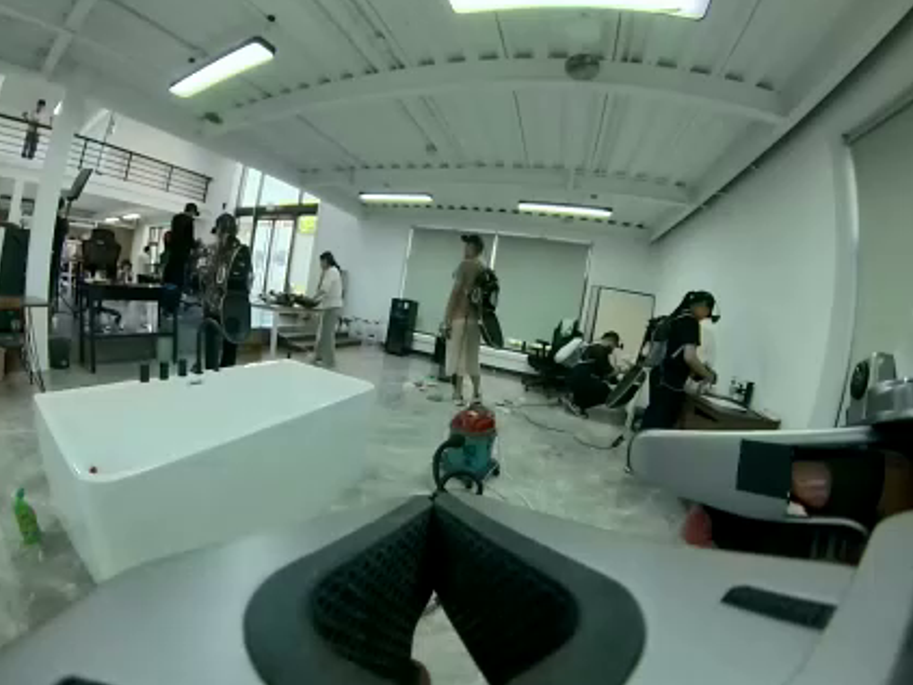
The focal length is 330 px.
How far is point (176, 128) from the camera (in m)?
2.699
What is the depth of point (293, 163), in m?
4.353
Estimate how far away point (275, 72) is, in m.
2.301
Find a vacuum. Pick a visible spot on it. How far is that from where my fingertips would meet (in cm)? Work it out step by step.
Where the fingertips would meet: at (456, 485), depth ~ 11.0 cm
Vacuum: at (468, 446), depth ~ 205.4 cm
Forward = object depth - fingertip depth = 205.4 - 11.0 = 194.4 cm
Right of the fingertips ~ 21.5 cm
Down from the fingertips ~ 67.0 cm
Total distance = sqrt(forward**2 + right**2 + down**2) = sqrt(194.4**2 + 21.5**2 + 67.0**2) = 206.7 cm
